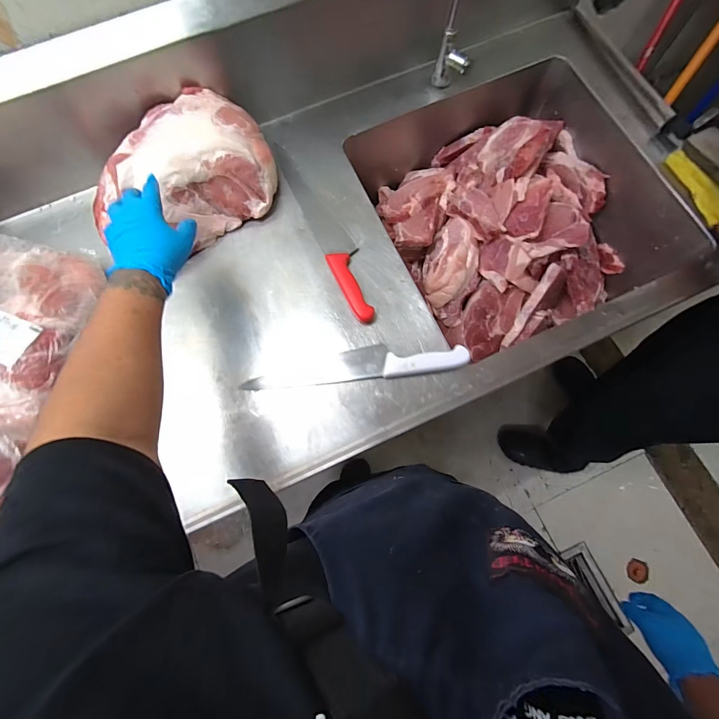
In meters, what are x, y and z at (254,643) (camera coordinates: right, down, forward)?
(-0.050, 0.135, 0.166)

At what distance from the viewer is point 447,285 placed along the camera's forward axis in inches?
31.44

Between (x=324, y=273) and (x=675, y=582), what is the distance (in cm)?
164.2

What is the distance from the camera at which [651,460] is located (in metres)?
1.354

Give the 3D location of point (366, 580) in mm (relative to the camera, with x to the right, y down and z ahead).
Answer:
(4, 142, 226)

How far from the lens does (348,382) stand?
0.568 meters

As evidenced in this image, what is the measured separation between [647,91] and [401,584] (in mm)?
975

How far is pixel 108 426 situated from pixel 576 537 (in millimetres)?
1542

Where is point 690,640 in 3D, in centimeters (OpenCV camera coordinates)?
(48.4, 41.1, 51.2)

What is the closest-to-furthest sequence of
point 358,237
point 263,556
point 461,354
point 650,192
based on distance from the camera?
point 263,556, point 461,354, point 358,237, point 650,192

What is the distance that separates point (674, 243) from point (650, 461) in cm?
104.0

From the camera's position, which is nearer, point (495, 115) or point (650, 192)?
point (650, 192)

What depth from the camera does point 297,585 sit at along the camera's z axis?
0.725 ft

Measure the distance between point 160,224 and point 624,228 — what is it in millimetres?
920

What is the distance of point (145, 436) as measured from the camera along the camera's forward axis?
33.8 centimetres

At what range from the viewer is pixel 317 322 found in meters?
0.615

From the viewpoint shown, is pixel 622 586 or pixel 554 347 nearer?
pixel 554 347

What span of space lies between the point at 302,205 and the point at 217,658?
667mm

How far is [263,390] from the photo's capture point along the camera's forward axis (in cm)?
58.1

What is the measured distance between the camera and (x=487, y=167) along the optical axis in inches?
31.32

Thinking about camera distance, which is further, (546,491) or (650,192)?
(546,491)

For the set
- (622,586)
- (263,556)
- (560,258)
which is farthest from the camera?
(622,586)

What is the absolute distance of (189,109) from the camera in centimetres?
57.5
